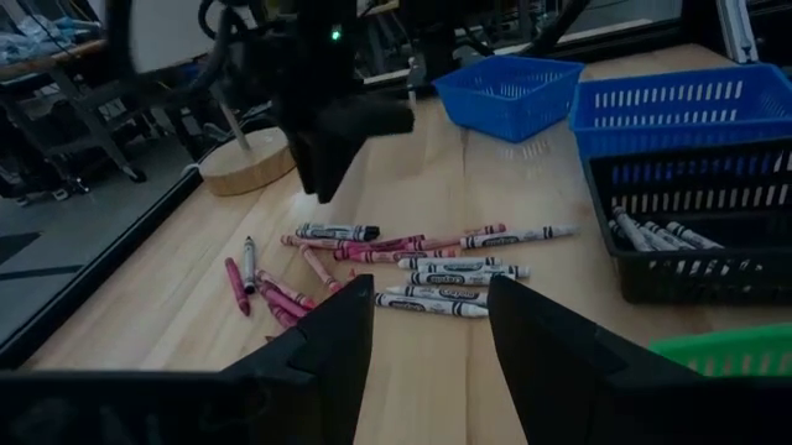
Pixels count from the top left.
lateral correction for the silvery grey crayon seen at <449, 308> = right
wrist image vertical delta from the gripper's centerline to the silvery grey crayon seen at <449, 308> (metres; use signs: + is down) = 0.092
the green basket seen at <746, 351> forward distance from tips along the tool axis (metres) = 0.038
the black tray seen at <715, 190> side-to-side offset relative to the gripper (metres; count right as positive) = 0.214
end effector approach distance the silvery grey crayon seen at <449, 308> (metres) = 0.143
the green basket left-right offset relative to the gripper (metres; positive means right) = 0.131
the black tray ahead of fingertips along the gripper's pointing direction (metres) = 0.177
